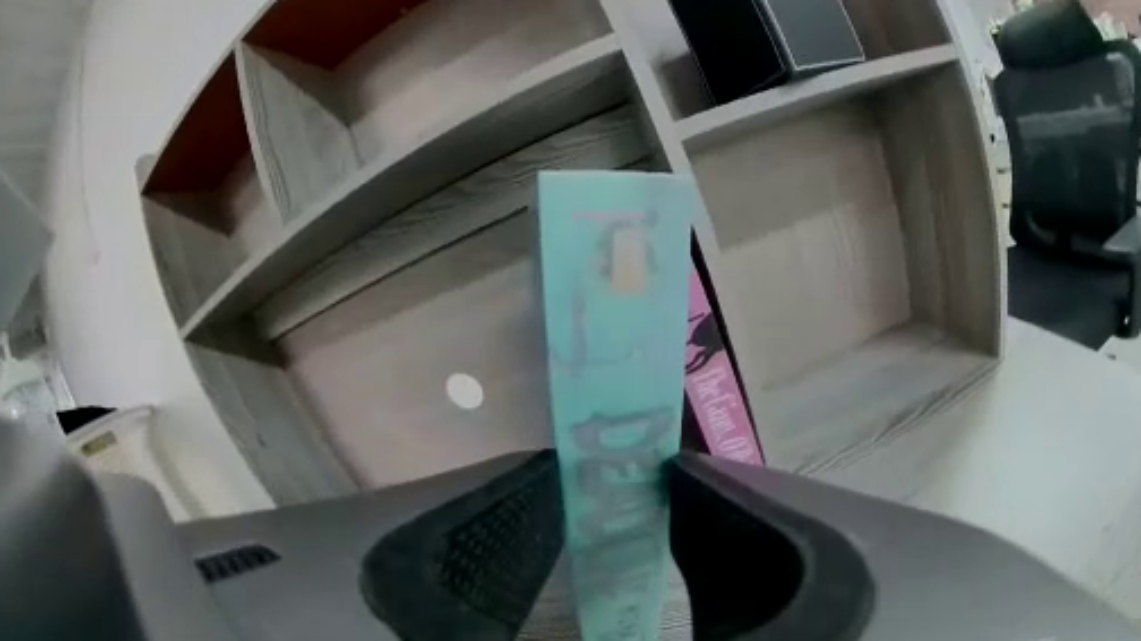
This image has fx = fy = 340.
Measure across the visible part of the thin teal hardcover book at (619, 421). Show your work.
Physical size ~ 3.7 cm
Edges: (551, 421), (680, 421)
Size in the image = 680 - 551 = 129 px
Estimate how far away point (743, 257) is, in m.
0.34
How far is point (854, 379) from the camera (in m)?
0.30
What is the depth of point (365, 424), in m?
0.41
